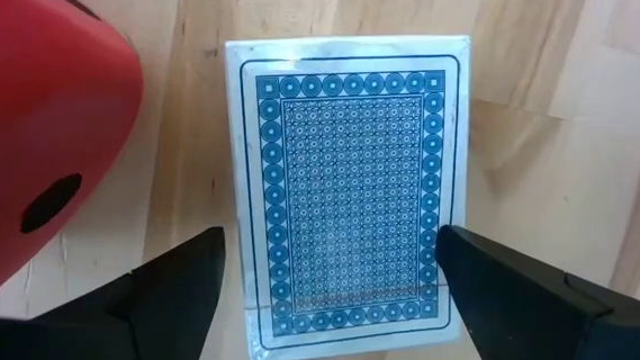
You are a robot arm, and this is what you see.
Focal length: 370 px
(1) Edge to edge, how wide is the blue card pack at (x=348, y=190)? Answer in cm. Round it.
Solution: Looks like 6 centimetres.
